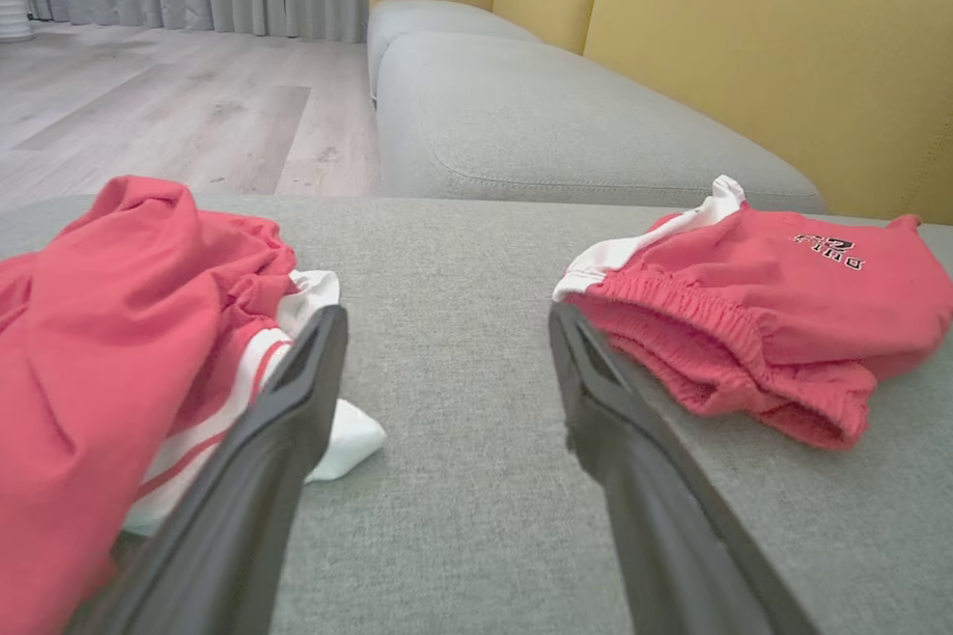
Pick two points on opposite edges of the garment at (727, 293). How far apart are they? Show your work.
Physical size ≈ 15.9 cm
Opposite edges: (580, 254), (935, 350)
Size in the image = sqrt((935 - 580)^2 + (350 - 254)^2) = 368 px
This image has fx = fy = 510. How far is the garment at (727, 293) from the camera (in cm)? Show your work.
Depth = focal length * physical size / size in the image = 510 * 15.9 / 368 = 22.0 cm
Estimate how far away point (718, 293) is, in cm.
21.1
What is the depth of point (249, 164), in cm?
139.0
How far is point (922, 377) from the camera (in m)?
0.25
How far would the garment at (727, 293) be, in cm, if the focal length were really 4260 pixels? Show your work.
Depth = focal length * physical size / size in the image = 4260 * 15.9 / 368 = 184.1 cm
